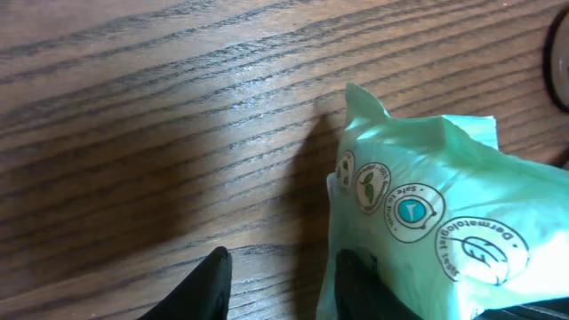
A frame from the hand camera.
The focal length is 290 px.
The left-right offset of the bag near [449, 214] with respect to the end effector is 4 centimetres right.
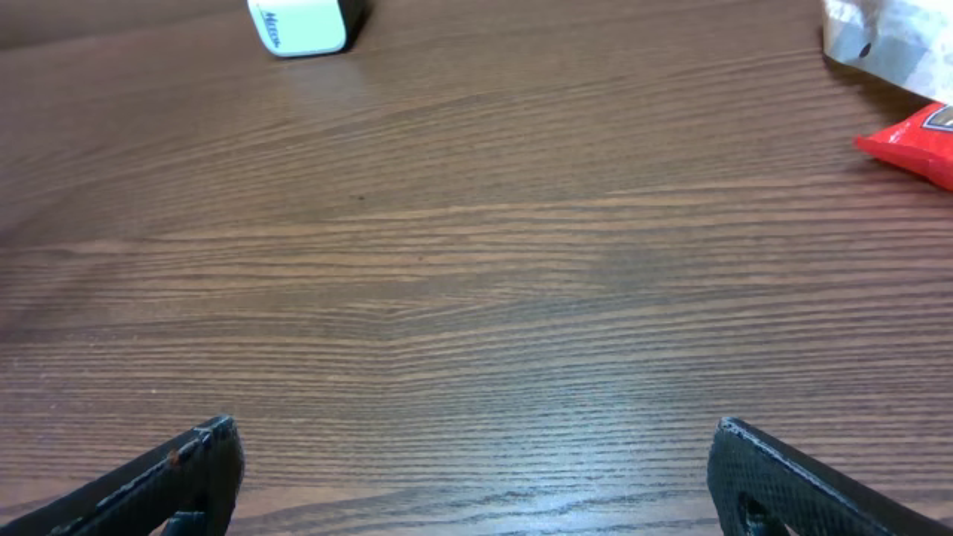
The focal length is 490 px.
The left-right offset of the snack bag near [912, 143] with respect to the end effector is 21 centimetres right.
